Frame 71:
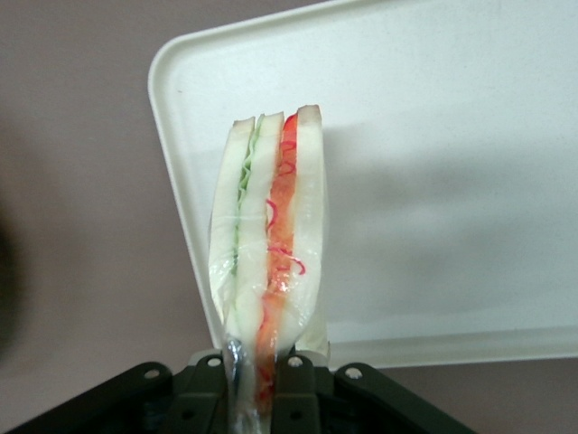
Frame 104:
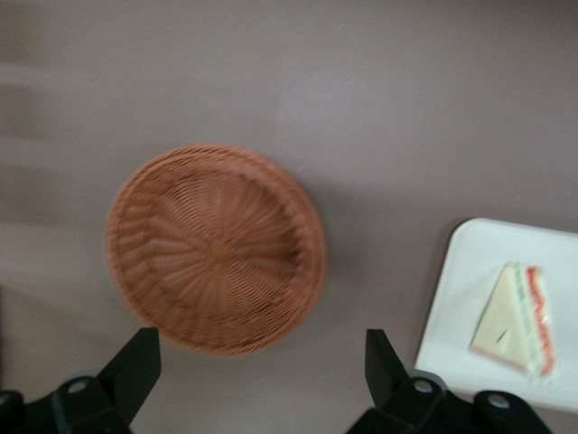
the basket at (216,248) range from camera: 19.7 in
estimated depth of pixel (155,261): 20.1 in
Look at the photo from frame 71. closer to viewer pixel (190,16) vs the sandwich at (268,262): the sandwich at (268,262)
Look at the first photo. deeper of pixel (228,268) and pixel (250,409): pixel (228,268)
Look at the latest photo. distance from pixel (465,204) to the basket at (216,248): 13.9 in
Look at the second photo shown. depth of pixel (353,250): 19.8 in
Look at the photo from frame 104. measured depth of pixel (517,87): 17.5 in
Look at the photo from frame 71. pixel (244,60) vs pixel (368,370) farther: pixel (244,60)
